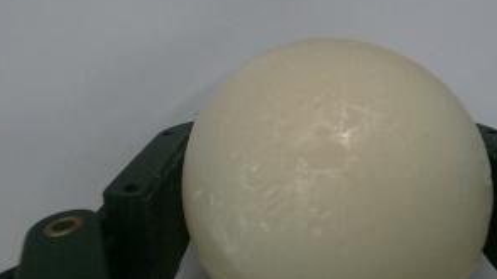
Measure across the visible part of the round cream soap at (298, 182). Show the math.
True size ≈ 6.1 cm
Endpoints: (183, 182), (491, 182)
Apparent size = 491 - 183 = 308 px
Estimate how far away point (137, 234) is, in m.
0.07
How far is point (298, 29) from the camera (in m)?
0.13
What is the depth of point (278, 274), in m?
0.06
